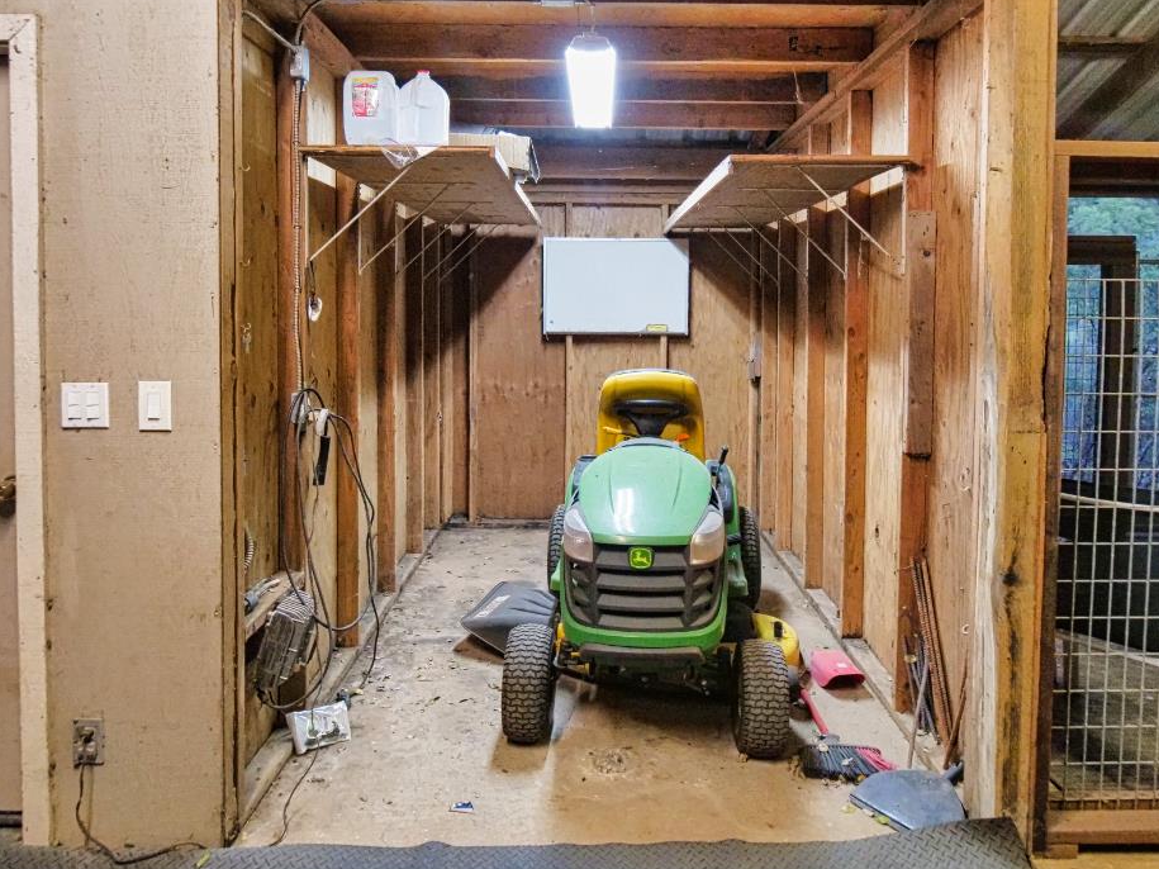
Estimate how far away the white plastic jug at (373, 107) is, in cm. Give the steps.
Endpoints: (369, 70), (369, 145)
Actual span ≈ 25.8 cm
Apparent span = 145 − 70 = 75 px
Focal length ≈ 770 px
Distance from the camera = focal length × actual span ÷ apparent span = 770 × 25.8 ÷ 75 = 264.9 cm
